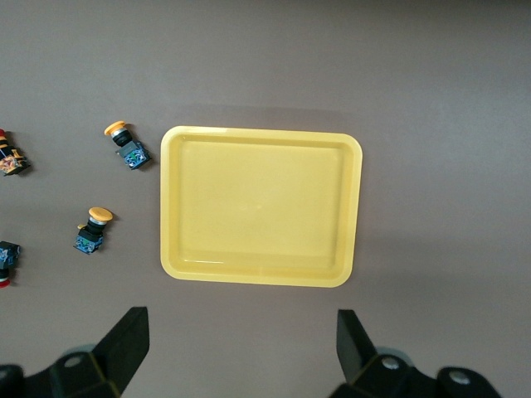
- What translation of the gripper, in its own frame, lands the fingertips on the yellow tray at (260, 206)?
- 0 cm to the right, 0 cm up and 41 cm forward, relative to the hand.
